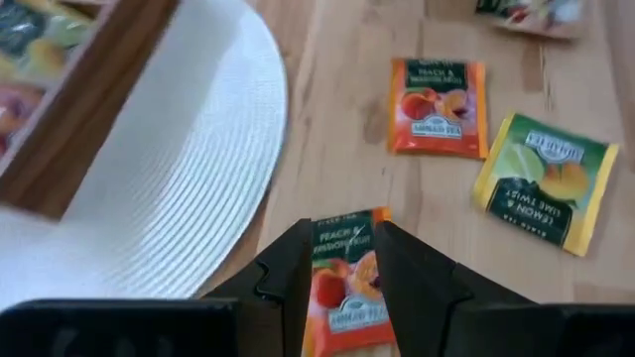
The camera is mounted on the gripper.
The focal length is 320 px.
(1) In pixel coordinates, is x of the green-yellow lemon sachet at (546, 182) minus x of the orange peach sachet at (345, 283) negative or positive?
Solution: positive
(2) If the image were rotated by 180 degrees, would the orange peach sachet at (345, 283) lie to the left or right of the green-yellow lemon sachet at (546, 182)?
Solution: right
